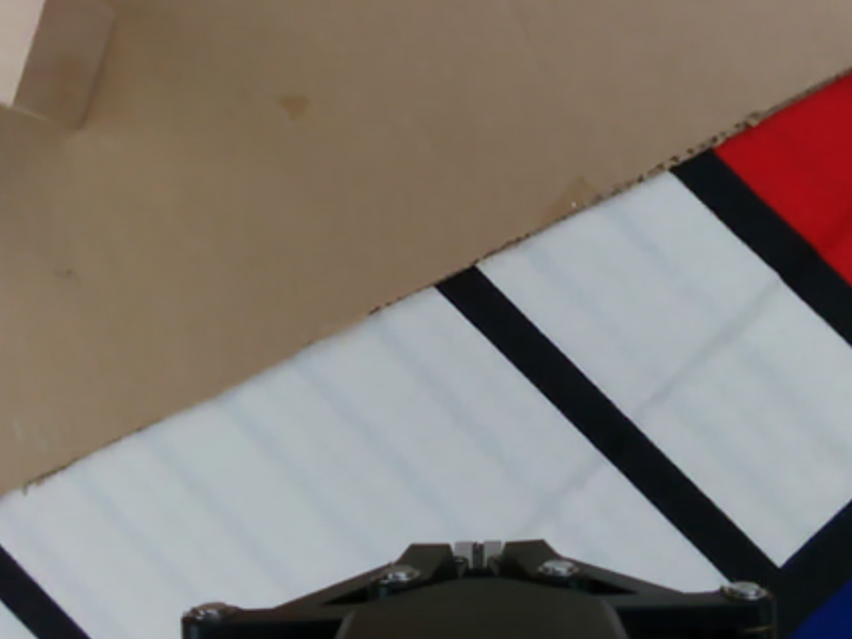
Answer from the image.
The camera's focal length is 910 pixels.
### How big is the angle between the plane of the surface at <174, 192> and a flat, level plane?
1°

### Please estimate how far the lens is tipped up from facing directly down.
7°

